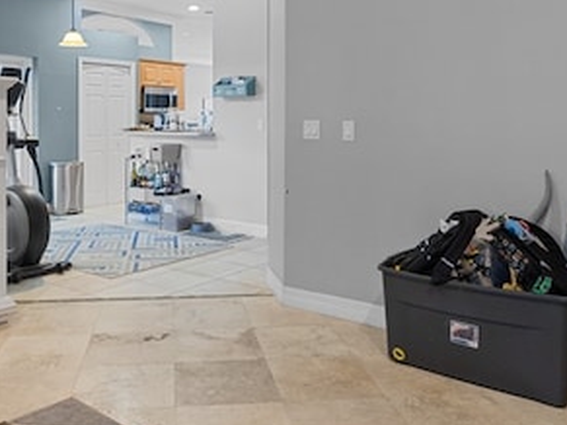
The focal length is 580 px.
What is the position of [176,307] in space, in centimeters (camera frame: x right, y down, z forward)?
(-66, 56, 358)

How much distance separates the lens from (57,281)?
4.06 metres

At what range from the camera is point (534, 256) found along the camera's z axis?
253 centimetres

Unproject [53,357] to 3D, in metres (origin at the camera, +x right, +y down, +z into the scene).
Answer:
(-1.10, 0.68, 2.80)

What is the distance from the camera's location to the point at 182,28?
9455 millimetres

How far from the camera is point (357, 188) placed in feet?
10.9

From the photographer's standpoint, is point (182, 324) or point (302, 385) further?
point (182, 324)

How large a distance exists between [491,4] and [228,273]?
2560 mm

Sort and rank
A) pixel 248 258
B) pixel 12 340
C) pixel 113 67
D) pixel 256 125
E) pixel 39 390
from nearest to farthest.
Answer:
1. pixel 39 390
2. pixel 12 340
3. pixel 248 258
4. pixel 256 125
5. pixel 113 67

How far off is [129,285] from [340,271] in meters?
1.49

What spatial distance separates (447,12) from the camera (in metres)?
2.92

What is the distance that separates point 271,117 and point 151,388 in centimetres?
194

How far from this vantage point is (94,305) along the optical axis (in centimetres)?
358

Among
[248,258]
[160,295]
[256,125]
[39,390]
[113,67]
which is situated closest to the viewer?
[39,390]

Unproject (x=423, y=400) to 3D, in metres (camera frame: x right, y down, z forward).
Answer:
(0.56, 0.75, 2.51)

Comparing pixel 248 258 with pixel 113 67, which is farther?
pixel 113 67

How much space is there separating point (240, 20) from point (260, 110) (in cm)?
93

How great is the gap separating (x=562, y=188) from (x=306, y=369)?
1.42 metres

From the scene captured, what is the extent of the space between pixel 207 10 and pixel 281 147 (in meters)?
5.67

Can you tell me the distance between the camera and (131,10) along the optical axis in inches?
323

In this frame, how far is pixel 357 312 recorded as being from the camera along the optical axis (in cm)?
341

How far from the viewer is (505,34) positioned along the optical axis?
278 cm

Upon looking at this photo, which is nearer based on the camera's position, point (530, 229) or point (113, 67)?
point (530, 229)
